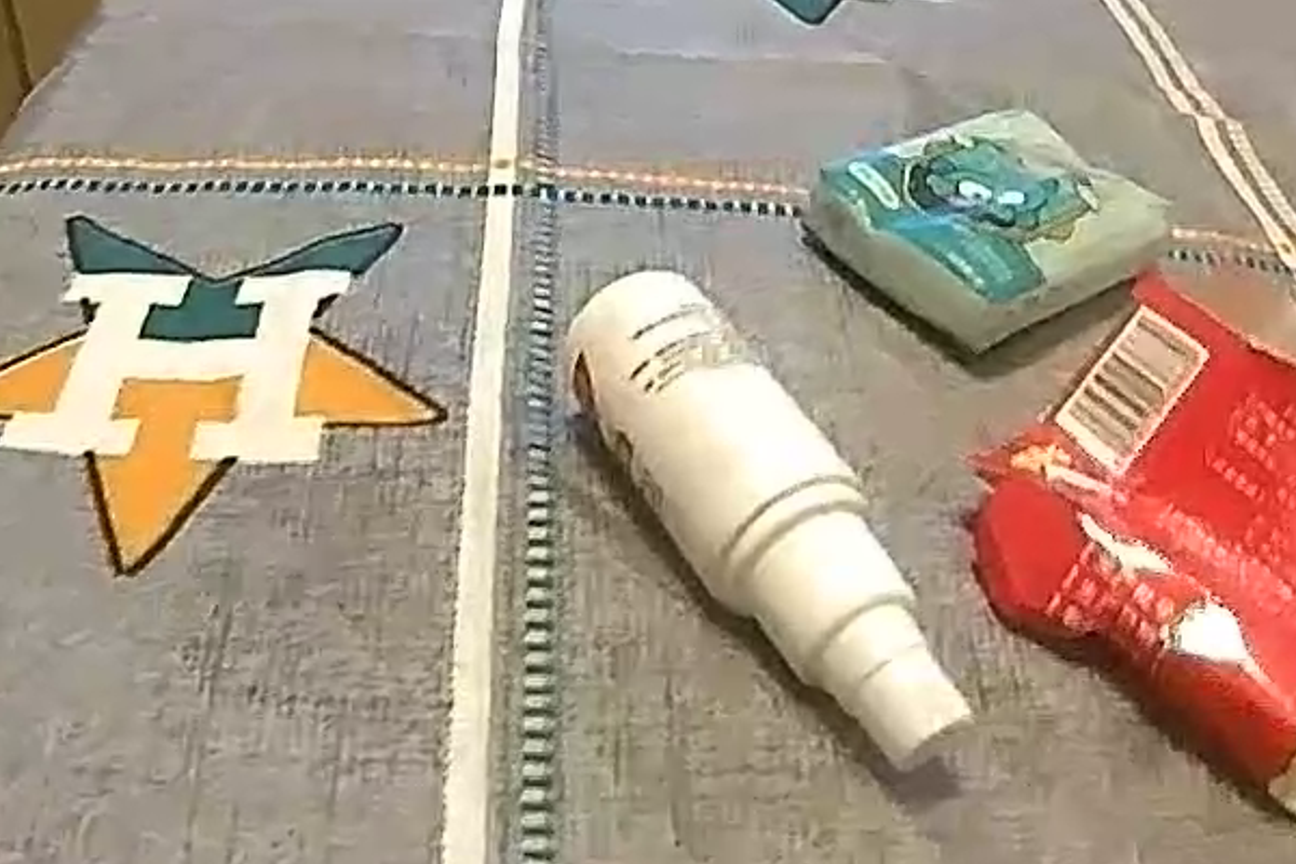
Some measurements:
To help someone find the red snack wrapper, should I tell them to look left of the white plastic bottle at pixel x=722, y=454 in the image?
No.

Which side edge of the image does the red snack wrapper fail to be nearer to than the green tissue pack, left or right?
Left.

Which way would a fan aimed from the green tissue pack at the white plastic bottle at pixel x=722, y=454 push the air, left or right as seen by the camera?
Left.

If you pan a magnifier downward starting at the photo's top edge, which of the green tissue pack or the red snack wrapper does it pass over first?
The green tissue pack.

